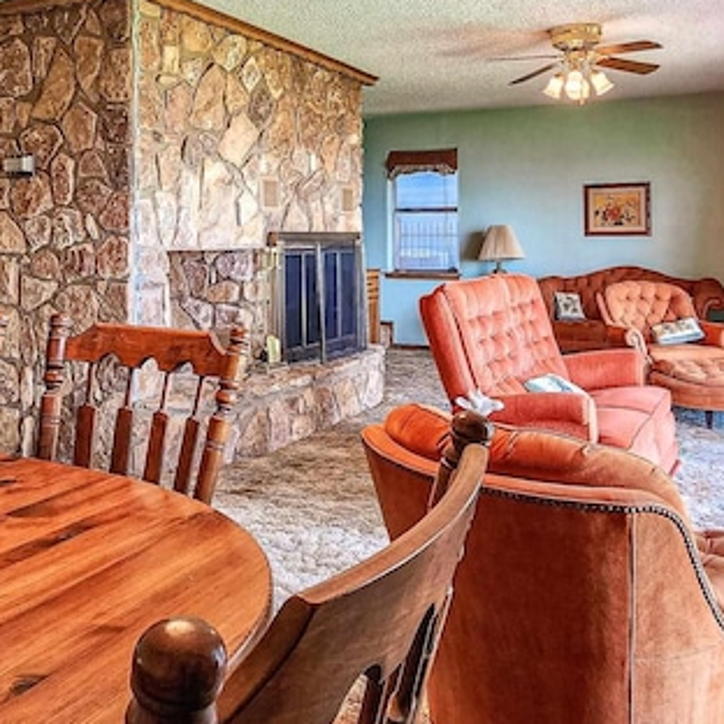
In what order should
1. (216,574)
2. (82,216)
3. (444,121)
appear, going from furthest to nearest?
(444,121) > (82,216) > (216,574)

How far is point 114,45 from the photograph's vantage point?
4.10 meters

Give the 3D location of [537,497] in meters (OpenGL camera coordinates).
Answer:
(0.29, -0.22, -1.51)

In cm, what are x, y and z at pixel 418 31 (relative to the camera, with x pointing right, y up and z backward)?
(35, 205, -504)

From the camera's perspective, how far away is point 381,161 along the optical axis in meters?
8.96

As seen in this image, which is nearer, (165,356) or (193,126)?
(165,356)

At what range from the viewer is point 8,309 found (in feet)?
15.1

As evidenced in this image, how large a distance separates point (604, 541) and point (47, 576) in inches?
34.5

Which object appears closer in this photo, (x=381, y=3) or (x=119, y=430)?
(x=119, y=430)

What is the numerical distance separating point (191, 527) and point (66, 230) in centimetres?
346

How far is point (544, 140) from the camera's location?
8210 millimetres

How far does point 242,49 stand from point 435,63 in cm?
171

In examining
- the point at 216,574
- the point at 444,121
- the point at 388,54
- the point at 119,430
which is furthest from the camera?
the point at 444,121

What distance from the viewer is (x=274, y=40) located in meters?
5.16

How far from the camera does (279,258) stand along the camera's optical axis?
5.30 meters

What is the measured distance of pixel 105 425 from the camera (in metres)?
4.38

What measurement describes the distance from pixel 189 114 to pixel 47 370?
9.78 feet

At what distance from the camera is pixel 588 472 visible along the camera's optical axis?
1.58m

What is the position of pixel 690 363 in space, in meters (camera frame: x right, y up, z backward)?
(2.15, 0.02, -5.72)

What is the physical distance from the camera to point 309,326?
18.5 feet

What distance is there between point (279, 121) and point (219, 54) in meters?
0.75

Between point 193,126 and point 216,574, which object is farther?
point 193,126

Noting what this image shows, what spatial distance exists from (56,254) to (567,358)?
9.31ft
